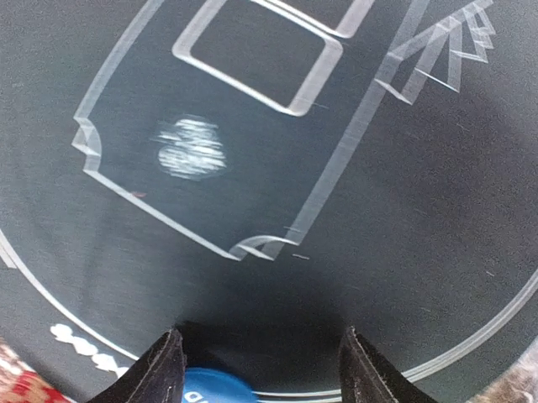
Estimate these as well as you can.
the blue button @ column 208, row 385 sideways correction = 2 cm left
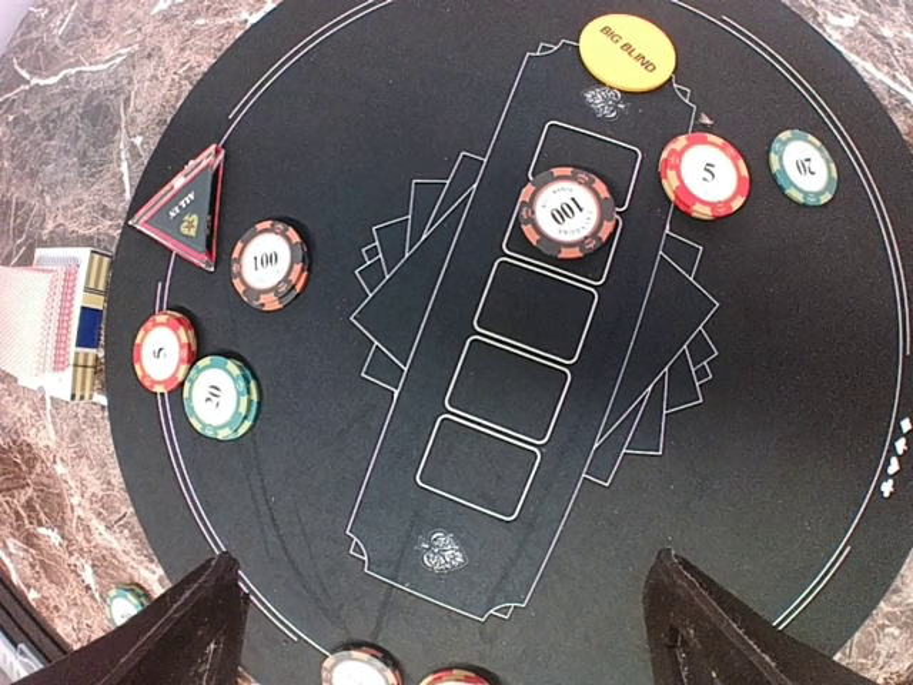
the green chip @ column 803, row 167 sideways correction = 17 cm right
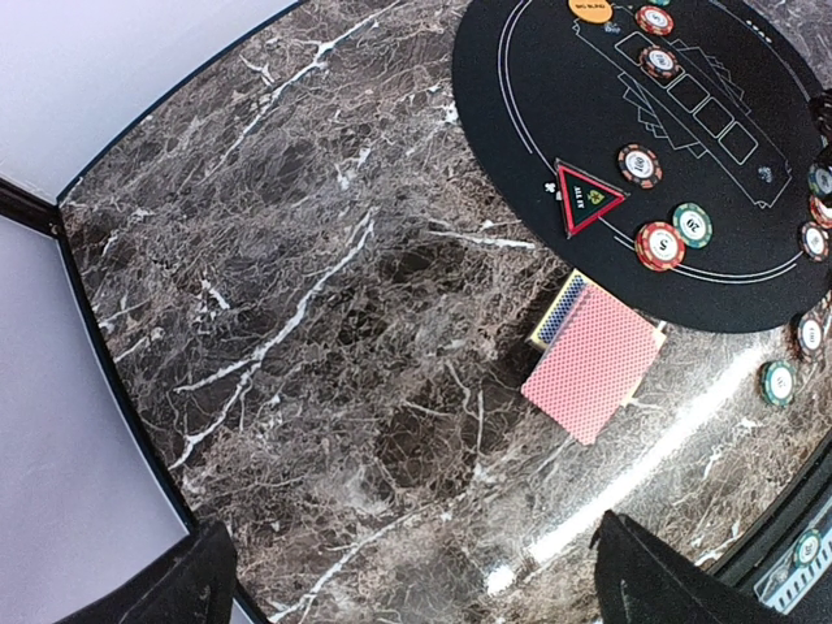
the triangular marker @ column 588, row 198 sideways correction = 15 cm right
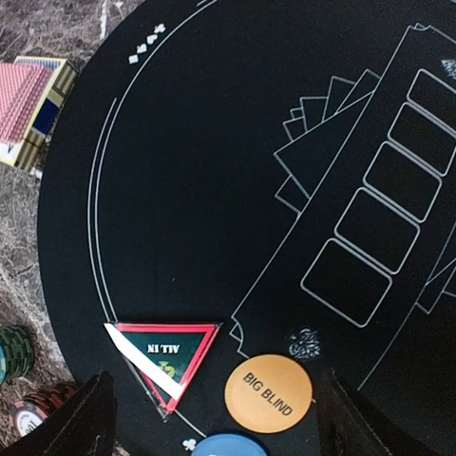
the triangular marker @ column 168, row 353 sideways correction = 3 cm left
